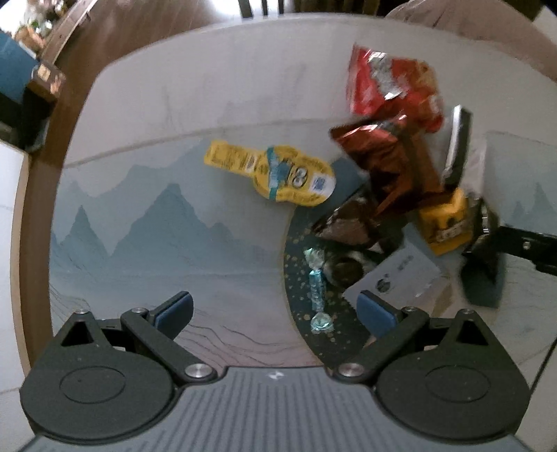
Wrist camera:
What distance separates the grey card at pixel (397, 274) from the camera in cm? Roughly is fine. Format: JSON
Answer:
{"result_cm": 19}
Compute the depth of the spot at (344, 184) in camera coordinates. Measure in cm. Roughly is fine. Format: JSON
Answer:
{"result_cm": 23}
Is the yellow pouch at pixel (274, 170) at less than 45 centimeters from the camera? Format: JSON
Answer:
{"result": true}
From this vantage point, how far off is the spot at (115, 305) in cm? Roughly is fine. Format: JSON
Answer:
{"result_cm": 23}
Depth of the blue-wrapped candy at pixel (316, 284) from the viewer in cm? Roughly is fine. Format: JSON
Answer:
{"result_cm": 21}
What is the Euclidean distance between the blue-wrapped candy at pixel (316, 284) and the grey card at pixel (397, 274) in cm? Roughly is fine. Format: JSON
Answer:
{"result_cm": 7}
Between the yellow pouch at pixel (274, 170) and the spot at (338, 187), what's the distance in cm? Roughly is fine. Format: JSON
Answer:
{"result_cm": 6}
